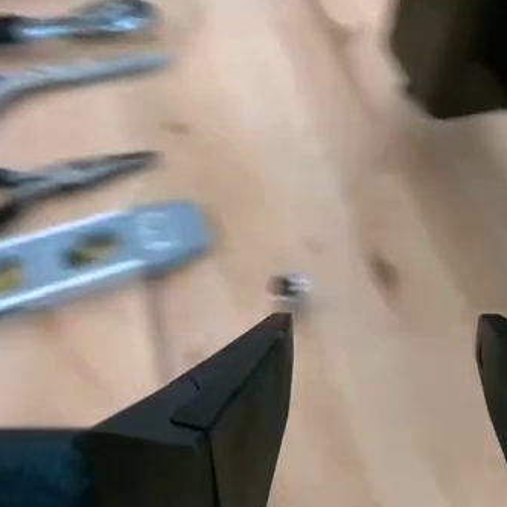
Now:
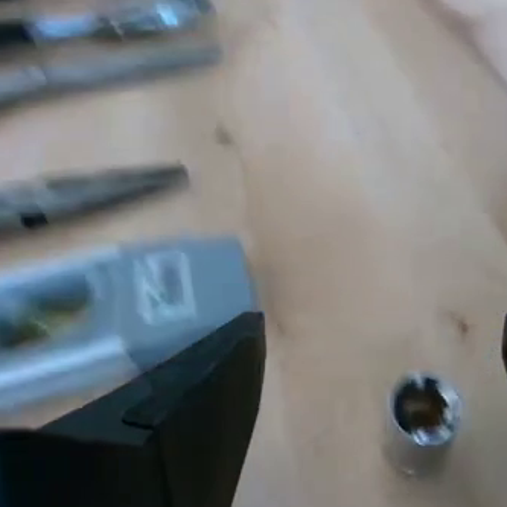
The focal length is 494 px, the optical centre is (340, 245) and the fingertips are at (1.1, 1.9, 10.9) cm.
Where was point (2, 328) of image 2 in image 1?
[70, 254]
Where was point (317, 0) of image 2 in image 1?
[237, 5]
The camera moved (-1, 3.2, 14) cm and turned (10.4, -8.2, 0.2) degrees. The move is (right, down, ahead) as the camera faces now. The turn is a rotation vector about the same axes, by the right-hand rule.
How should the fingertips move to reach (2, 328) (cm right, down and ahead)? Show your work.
Same point in image 1: (70, 254)
Lens distortion: small
Corrected for the turn = (70, 254) rotated by (-10.4, 8.2, -0.2) degrees = (152, 342)
Parallax in x = 152 - 2 = 150 px
Pixels from centre = 152 - 340 = -188 px
Depth = (focal length * move right - pixels from centre * move ahead) / parallax = (494 * (-1) - (-188) * 14) / 150 = (-494 - (-2632)) / 150 = 2138 / 150 = 14.3 cm
Right of the camera = (x - centre x) * depth / focal length = (2 - 340) * 14.3 / 494 = -9.8 cm
Down from the camera = (y - centre y) * depth / focal length = (328 - 245) * 14.3 / 494 = 2.4 cm
Offset = (right, down, depth) - fingertips = (-9.8, 2.4, 14.3) - (1.1, 1.9, 10.9) = (-10.9, 0.5, 3.4) cm
Would the fingertips close on that exact spot? no
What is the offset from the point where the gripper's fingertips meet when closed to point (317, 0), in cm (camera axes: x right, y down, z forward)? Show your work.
Same point in image 1: (237, 5)
Lens distortion: small
Corrected for the turn = (237, 5) rotated by (-10.4, 8.2, -0.2) degrees = (313, 111)
Parallax in y = 111 - 0 = 111 px
Pixels from centre = 111 - 245 = -134 px
Depth = (focal length * move down - pixels from centre * move ahead) / parallax = (494 * 3.2 - (-134) * 14) / 111 = (1580.8 - (-1876)) / 111 = 3456.8 / 111 = 31.1 cm
Right of the camera = (x - centre x) * depth / focal length = (317 - 340) * 31.1 / 494 = -1.4 cm
Down from the camera = (y - centre y) * depth / focal length = (0 - 245) * 31.1 / 494 = -15.4 cm
Offset = (right, down, depth) - fingertips = (-1.4, -15.4, 31.1) - (1.1, 1.9, 10.9) = (-2.5, -17.3, 20.2) cm
Would the fingertips close on that exact spot? no
